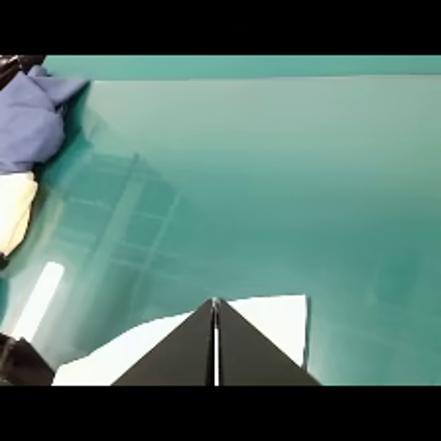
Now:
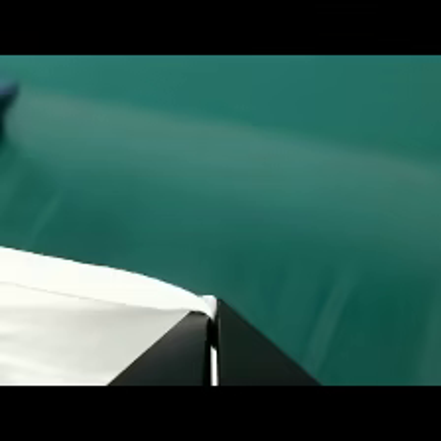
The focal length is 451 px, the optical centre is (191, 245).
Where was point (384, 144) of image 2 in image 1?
out of view
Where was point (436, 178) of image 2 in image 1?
out of view
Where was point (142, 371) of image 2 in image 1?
on the gripper
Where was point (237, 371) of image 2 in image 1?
on the gripper
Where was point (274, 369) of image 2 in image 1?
on the gripper
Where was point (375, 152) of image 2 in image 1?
out of view
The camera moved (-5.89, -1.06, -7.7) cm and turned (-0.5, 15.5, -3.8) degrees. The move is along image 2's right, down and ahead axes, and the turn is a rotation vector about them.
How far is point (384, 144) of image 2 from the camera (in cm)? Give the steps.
Match in image 1: out of view, so can't triangulate
Depth by eye ≈ 61.1 cm
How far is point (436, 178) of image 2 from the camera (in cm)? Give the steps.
Match in image 1: out of view, so can't triangulate
Depth by eye ≈ 58.5 cm
